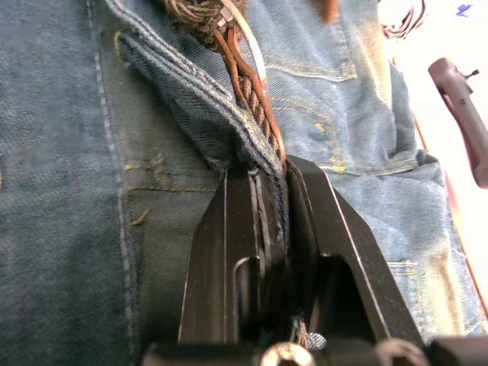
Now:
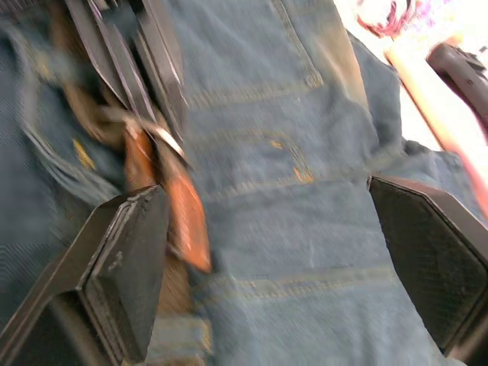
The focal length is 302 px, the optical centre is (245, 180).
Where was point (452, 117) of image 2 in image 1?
[444, 134]
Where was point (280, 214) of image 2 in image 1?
hidden
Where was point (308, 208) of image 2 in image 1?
hidden
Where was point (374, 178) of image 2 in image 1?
on the gripper
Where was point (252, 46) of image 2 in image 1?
[300, 21]
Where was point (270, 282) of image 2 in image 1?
hidden
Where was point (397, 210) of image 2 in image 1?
on the gripper
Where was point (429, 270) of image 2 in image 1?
on the gripper
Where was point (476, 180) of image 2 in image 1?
[455, 195]
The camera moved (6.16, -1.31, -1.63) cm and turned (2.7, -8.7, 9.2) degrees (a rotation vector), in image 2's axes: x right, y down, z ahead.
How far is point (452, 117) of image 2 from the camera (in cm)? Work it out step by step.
Same point in image 1: (444, 134)
Lens distortion: small
Corrected for the turn = (444, 134) rotated by (-2.7, 8.7, -9.2) degrees = (505, 105)
Parallax in x = 505 - 452 = 53 px
Pixels from centre = 505 - 245 = 260 px
Depth = (focal length * move right - pixels from centre * move ahead) / parallax = (302 * 6.16 - 260 * (-1.63)) / 53 = (1860.32 - (-423.8)) / 53 = 2284.12 / 53 = 43.1 cm
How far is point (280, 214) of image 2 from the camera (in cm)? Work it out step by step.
Same point in image 1: hidden, so can't triangulate
Depth by eye ≈ 21.6 cm
